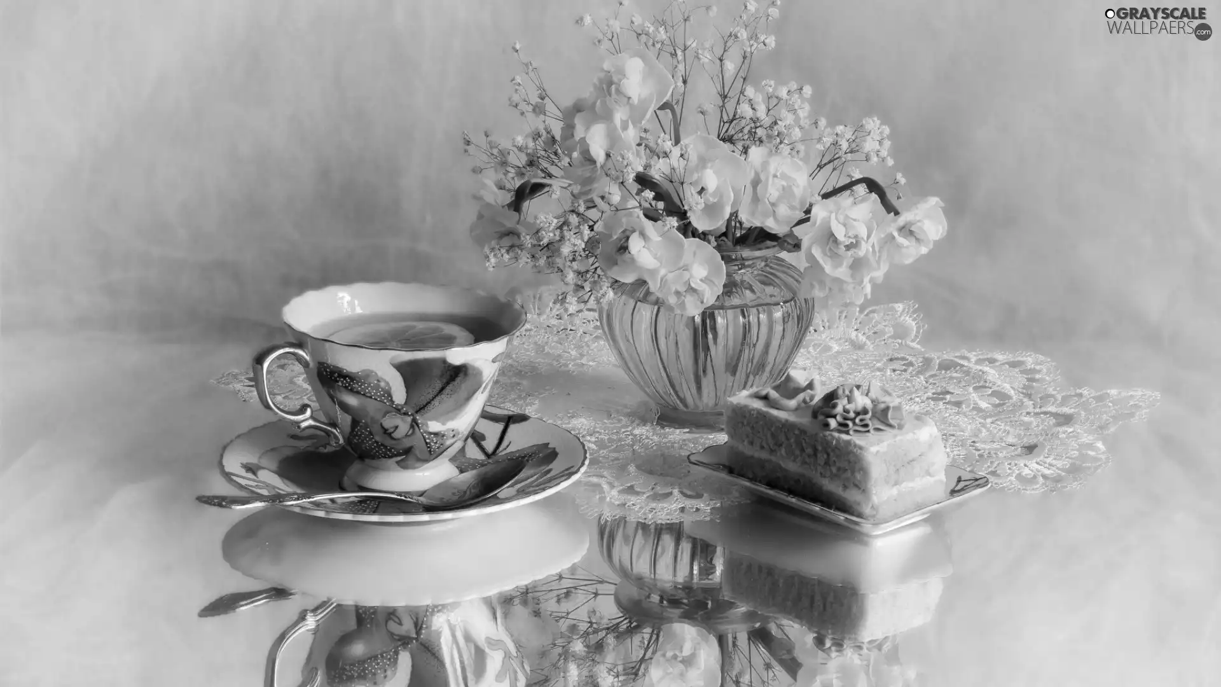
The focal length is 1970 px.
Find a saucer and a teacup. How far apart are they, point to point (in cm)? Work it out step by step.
Saucer: at (326, 468), depth ~ 78.2 cm
Teacup: at (393, 373), depth ~ 74.2 cm
Difference across the image ~ 5.0 cm
Depth difference = 78.2 - 74.2 = 4.0 cm
Straight-line distance = sqrt(difference across the image**2 + depth difference**2) = sqrt(5.0**2 + 4.0**2) = 6.4 cm
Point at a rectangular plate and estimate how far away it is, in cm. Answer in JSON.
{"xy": [954, 493], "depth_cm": 77.7}
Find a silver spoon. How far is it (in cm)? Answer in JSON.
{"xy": [430, 499], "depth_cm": 75.8}
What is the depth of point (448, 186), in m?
1.11
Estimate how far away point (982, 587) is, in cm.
75.3
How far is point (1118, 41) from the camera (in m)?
1.10
